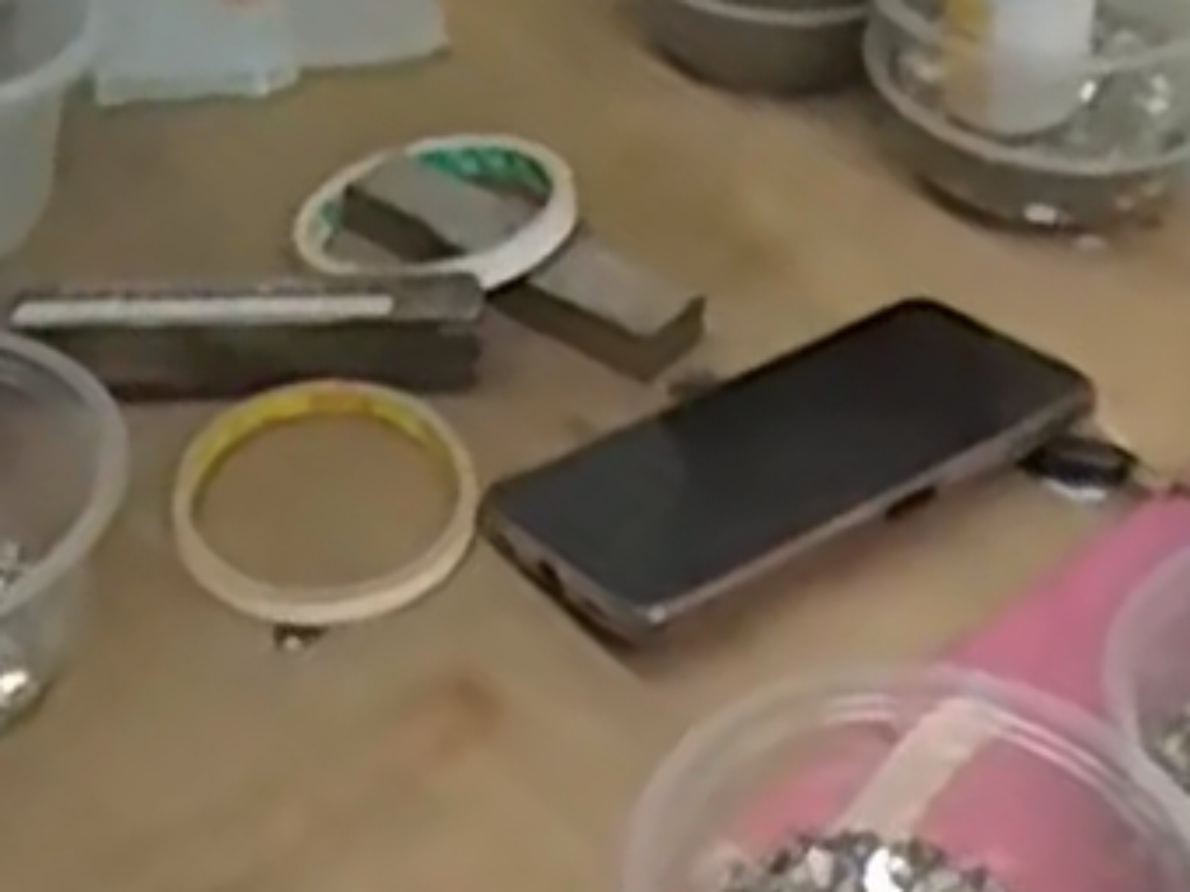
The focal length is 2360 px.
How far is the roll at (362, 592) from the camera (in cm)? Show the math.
Endpoints: (169, 506), (477, 506)
True size ≈ 8.3 cm
Size in the image = 477 - 169 = 308 px
Distance = focal length × true size / size in the image = 2360 × 8.3 / 308 = 63.6 cm
